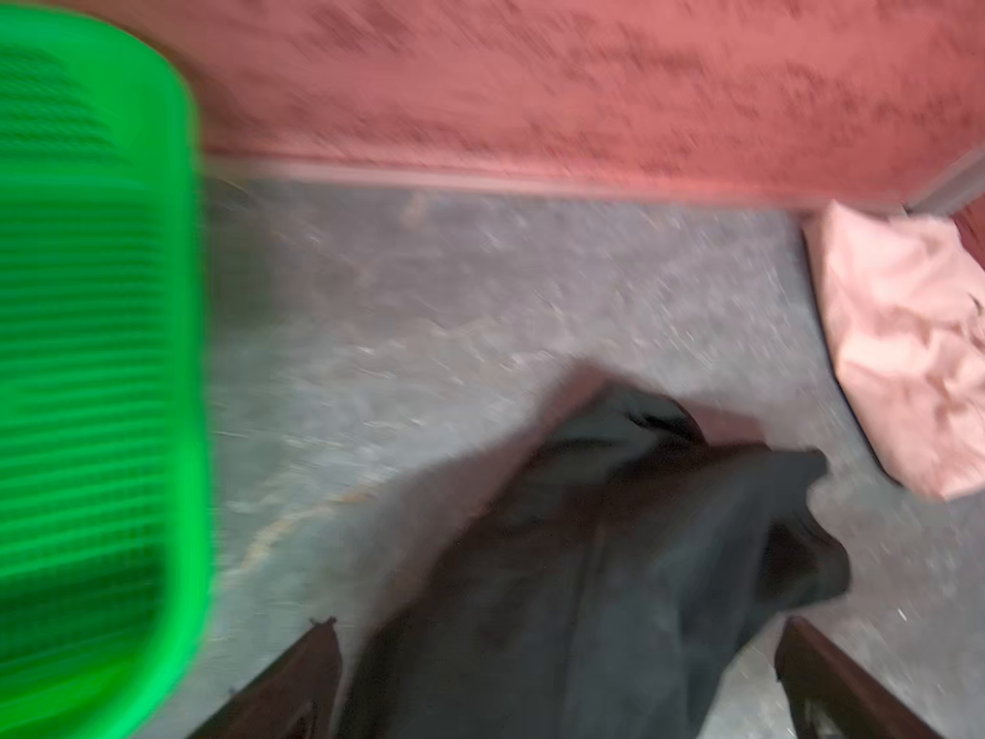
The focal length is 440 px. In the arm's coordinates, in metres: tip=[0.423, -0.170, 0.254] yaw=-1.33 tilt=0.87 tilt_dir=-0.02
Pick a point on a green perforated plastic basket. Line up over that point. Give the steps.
Green perforated plastic basket: at (71, 450)
Spot straight below the gripper: (469, 606)
Error right in the image ≈ -0.235 m
Error up in the image ≈ 0.081 m
Image right, in the arm's axes = (cos(yaw), sin(yaw)) = (cos(-1.33), sin(-1.33)) = (0.238, -0.971)
Image up, in the arm's axes = (-sin(yaw), cos(yaw)) = (0.971, 0.238)
Move = error right * image right + error up * image up = -0.235 * (0.238, -0.971) + 0.081 * (0.971, 0.238) = (0.023, 0.247) m
Goal = tip + move = (0.423, -0.170) + (0.023, 0.247) = (0.446, 0.077) m
Length of the move = sqrt(0.023^2 + 0.247^2) = 0.248 m
Lined up to begin with (within 0.02 m)? 0.248 >= 0.02, so no
